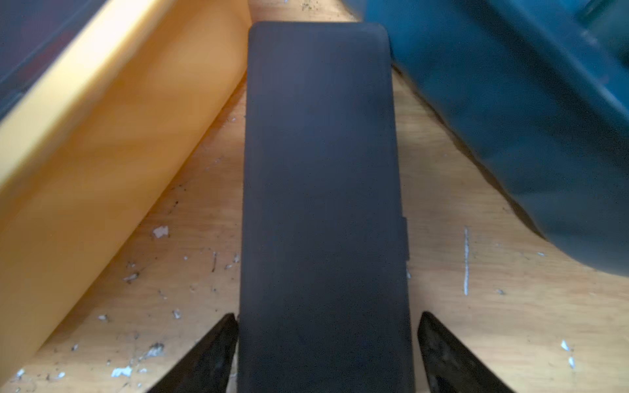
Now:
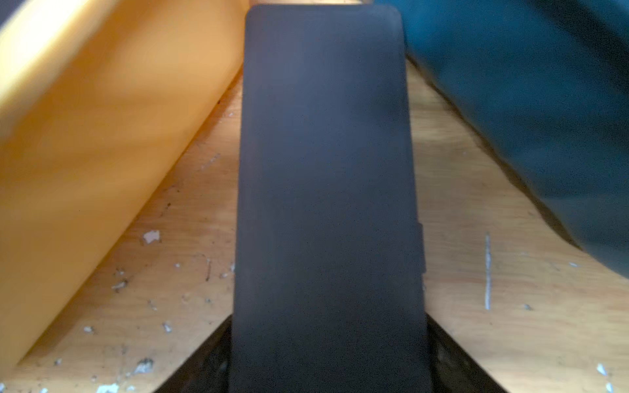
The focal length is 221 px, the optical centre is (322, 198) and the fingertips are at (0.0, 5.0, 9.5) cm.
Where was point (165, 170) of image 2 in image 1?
[174, 170]
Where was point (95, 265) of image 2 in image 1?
[110, 258]
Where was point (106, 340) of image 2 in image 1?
[120, 327]
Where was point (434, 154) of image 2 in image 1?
[418, 156]
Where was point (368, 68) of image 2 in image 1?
[356, 78]
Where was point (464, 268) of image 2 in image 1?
[445, 258]
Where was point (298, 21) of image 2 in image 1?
[294, 36]
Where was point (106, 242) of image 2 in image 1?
[120, 237]
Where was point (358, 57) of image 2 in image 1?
[348, 69]
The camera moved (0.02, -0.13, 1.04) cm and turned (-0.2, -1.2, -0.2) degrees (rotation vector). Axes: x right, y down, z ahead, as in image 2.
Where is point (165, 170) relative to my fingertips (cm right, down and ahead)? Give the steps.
Match in image 1: (174, 170)
Lens distortion: small
With the camera's turn undone = (174, 170) rotated by (0.2, 1.2, 0.2) degrees = (181, 169)
Disparity in x = 181 - 165 = 16 px
Pixels from centre = 181 - 322 = -141 px
Depth = (focal length * move right - pixels from centre * move ahead) / disparity = (221 * 0.02 - (-141) * 1.04) / 16 = (4.42 - (-146.64)) / 16 = 151.06 / 16 = 9.4 cm
Right of the camera = (x - centre x) * depth / focal length = (165 - 322) * 9.4 / 221 = -6.7 cm
Down from the camera = (y - centre y) * depth / focal length = (170 - 198) * 9.4 / 221 = -1.2 cm
From the fingertips = (right, down, depth) - fingertips = (-6.7, -1.2, 9.4) - (0.0, 5.0, 9.5) = (-6.7, -6.2, -0.1) cm
Would the fingertips close on that exact spot? no
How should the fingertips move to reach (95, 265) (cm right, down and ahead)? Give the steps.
Match in image 1: (110, 258)
Lens distortion: small
With the camera's turn undone = (110, 258) rotated by (0.2, 1.2, 0.2) degrees = (119, 255)
Disparity in x = 119 - 95 = 24 px
Pixels from centre = 119 - 322 = -203 px
Depth = (focal length * move right - pixels from centre * move ahead) / disparity = (221 * 0.02 - (-203) * 1.04) / 24 = (4.42 - (-211.12)) / 24 = 215.54 / 24 = 9.0 cm
Right of the camera ~ -9.2 cm
Down from the camera ~ 2.5 cm
From the fingertips = (right, down, depth) - fingertips = (-9.2, 2.5, 9.0) - (0.0, 5.0, 9.5) = (-9.2, -2.5, -0.5) cm
Would the fingertips close on that exact spot? no
